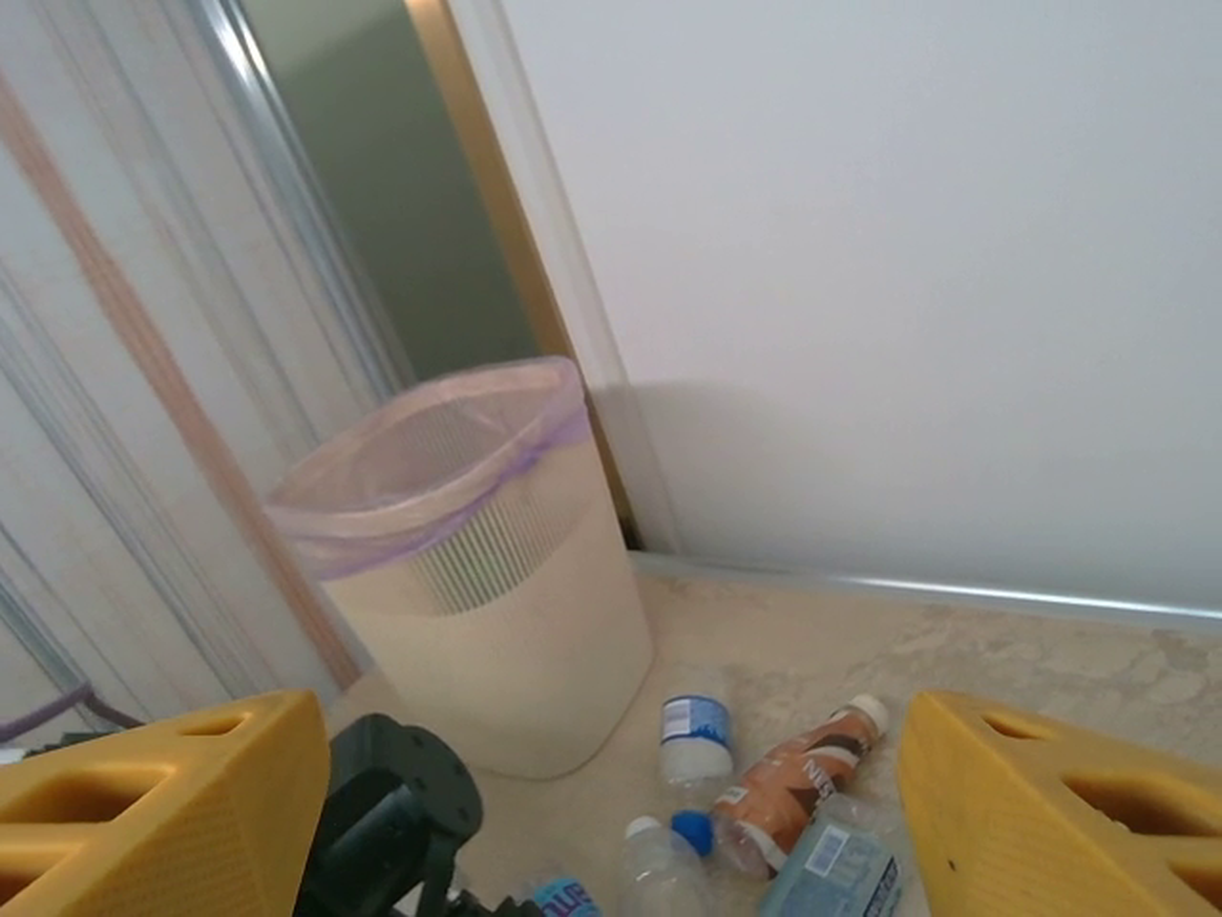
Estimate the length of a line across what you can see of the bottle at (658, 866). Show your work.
Physical size ≈ 5.4 cm
Opposite edges: (623, 866), (701, 866)
Apparent size = 701 - 623 = 78 px
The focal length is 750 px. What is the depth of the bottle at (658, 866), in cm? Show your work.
Depth = focal length * physical size / apparent size = 750 * 5.4 / 78 = 51.9 cm
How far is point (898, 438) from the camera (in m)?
0.737
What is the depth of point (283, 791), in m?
0.084
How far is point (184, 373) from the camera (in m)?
0.801
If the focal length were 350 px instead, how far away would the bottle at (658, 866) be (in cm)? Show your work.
Depth = focal length * physical size / apparent size = 350 * 5.4 / 78 = 24.2 cm
